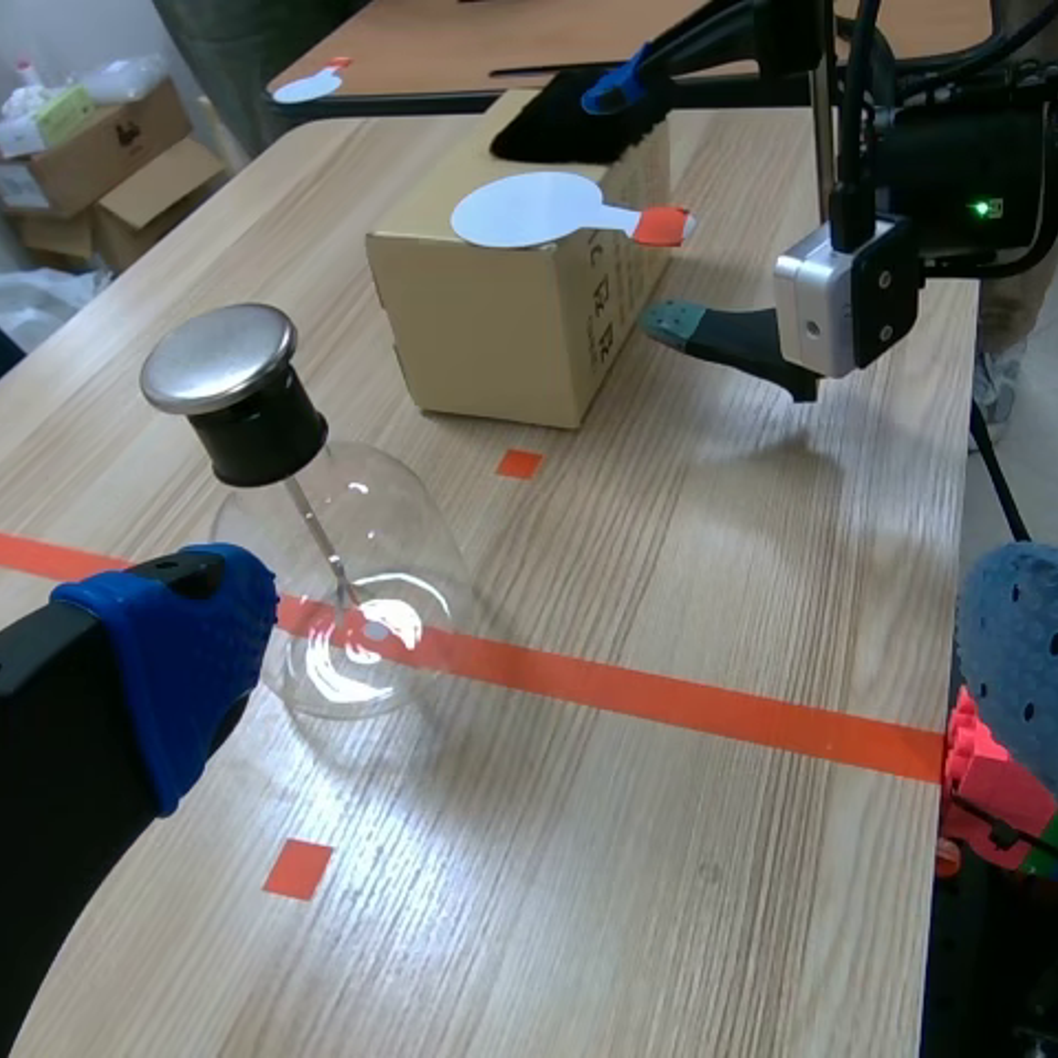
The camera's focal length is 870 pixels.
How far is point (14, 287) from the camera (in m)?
1.870
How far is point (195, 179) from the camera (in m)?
2.111
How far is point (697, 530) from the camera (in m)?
0.390
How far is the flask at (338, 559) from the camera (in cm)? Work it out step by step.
Actual span ≈ 16.1 cm
Opposite edges: (231, 307), (400, 705)
Span in the image = √((400 - 231)² + (705 - 307)²) = 432 px
Distance = focal length × actual span / span in the image = 870 × 16.1 / 432 = 32.4 cm
